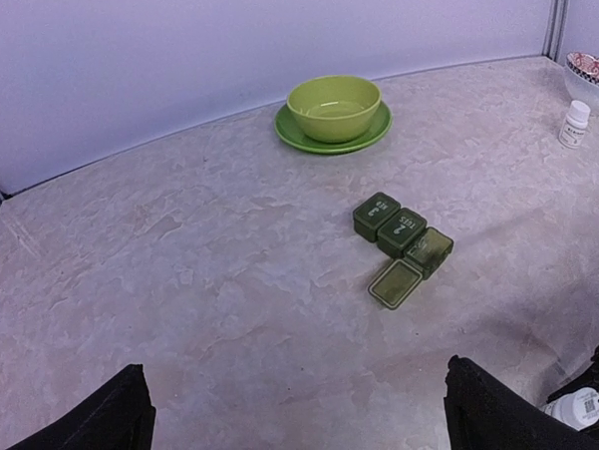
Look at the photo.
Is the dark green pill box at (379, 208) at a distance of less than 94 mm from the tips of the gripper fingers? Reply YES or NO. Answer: NO
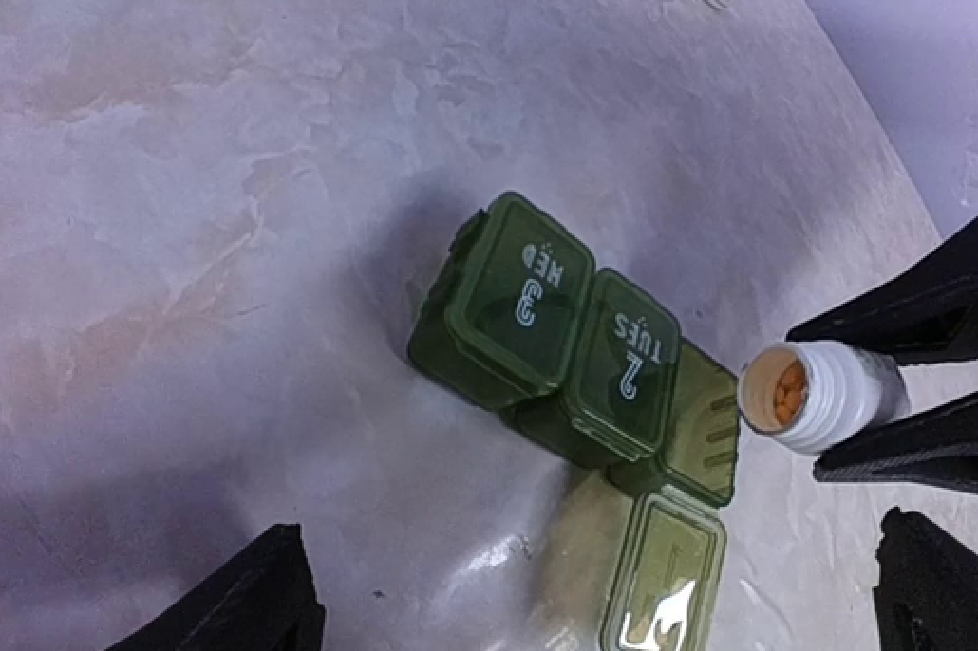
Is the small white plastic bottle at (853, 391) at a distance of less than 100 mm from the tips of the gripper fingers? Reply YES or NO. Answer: YES
